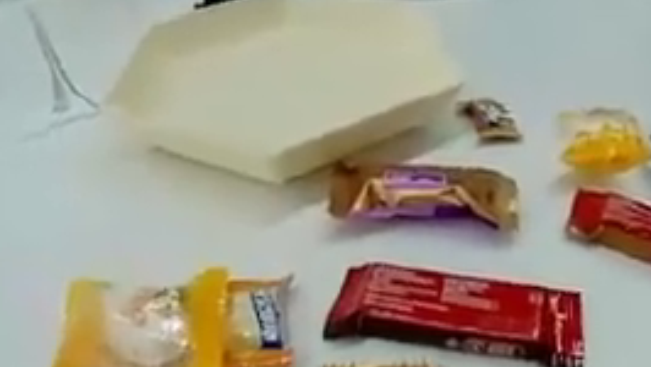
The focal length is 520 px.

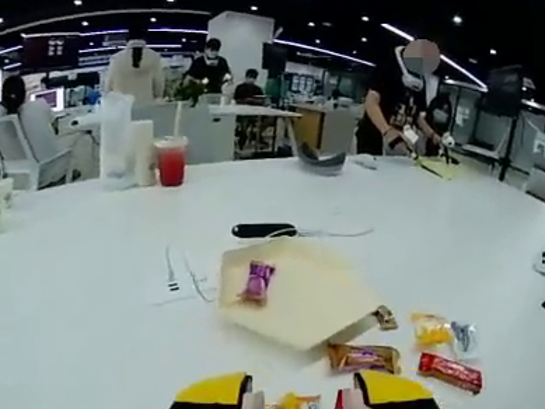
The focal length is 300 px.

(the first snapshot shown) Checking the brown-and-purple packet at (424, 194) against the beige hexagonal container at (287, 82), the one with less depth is the brown-and-purple packet.
